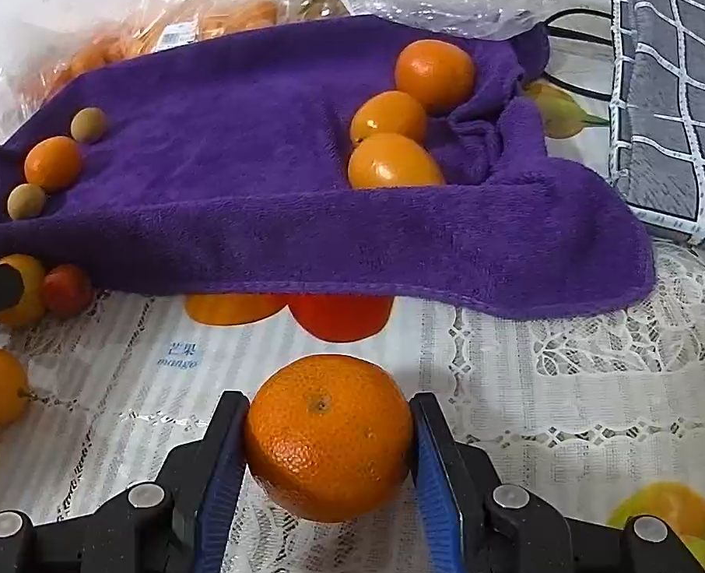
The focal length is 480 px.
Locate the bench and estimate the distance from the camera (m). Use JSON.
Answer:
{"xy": [670, 414], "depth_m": 0.118}

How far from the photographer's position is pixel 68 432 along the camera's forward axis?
0.15 meters

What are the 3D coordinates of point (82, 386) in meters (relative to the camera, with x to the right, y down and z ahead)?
(-0.104, 0.039, 0.161)

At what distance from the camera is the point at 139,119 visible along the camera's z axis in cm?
31.0

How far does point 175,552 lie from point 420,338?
0.10m

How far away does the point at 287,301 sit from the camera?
0.575 feet

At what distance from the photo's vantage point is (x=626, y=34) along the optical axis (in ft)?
0.77

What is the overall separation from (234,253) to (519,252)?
0.10 meters

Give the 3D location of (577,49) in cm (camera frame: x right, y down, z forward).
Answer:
(16.3, -16.8, 28.6)

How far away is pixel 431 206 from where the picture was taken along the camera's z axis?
0.472ft

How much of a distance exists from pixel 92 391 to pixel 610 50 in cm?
37.3

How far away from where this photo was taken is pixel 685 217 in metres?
0.15

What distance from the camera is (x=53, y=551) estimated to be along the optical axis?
61 mm

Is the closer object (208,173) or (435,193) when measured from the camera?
(435,193)

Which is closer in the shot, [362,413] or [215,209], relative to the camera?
[362,413]

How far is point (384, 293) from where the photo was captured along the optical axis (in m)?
0.17

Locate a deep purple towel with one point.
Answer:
[240,198]

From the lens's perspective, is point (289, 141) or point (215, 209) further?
point (289, 141)

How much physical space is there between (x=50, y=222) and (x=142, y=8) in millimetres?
355
